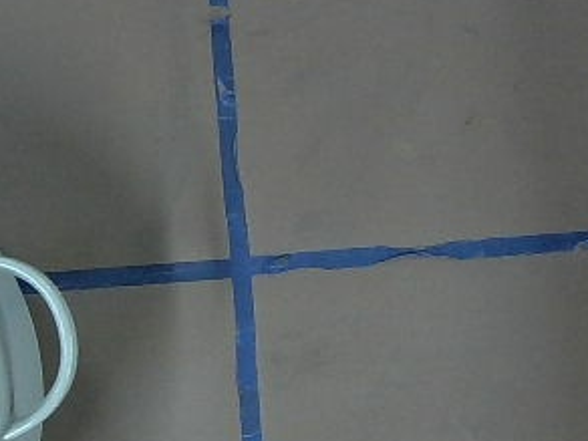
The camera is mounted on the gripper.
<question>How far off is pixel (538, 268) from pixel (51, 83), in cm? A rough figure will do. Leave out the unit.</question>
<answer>27</answer>
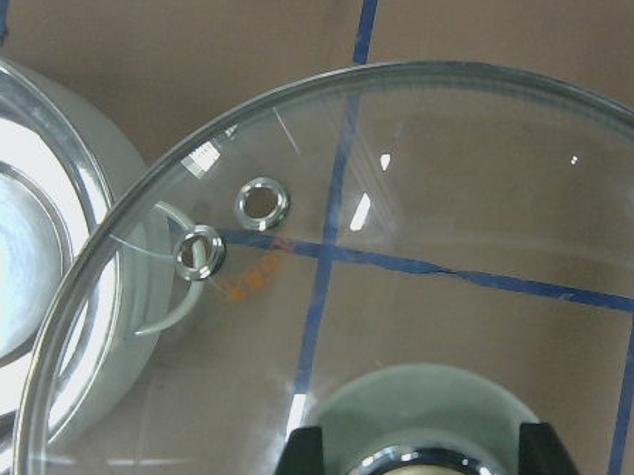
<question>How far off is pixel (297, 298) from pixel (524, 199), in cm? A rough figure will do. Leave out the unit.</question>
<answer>16</answer>
